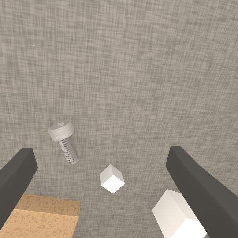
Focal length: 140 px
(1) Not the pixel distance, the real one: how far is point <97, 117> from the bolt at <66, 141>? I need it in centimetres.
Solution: 4.4 centimetres
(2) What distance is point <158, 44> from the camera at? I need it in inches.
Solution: 5.8 inches
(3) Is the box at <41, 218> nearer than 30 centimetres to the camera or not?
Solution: yes
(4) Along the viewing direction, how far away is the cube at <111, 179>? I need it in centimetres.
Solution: 16.6 centimetres
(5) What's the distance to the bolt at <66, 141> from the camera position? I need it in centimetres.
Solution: 14.2 centimetres
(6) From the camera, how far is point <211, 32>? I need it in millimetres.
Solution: 156 millimetres
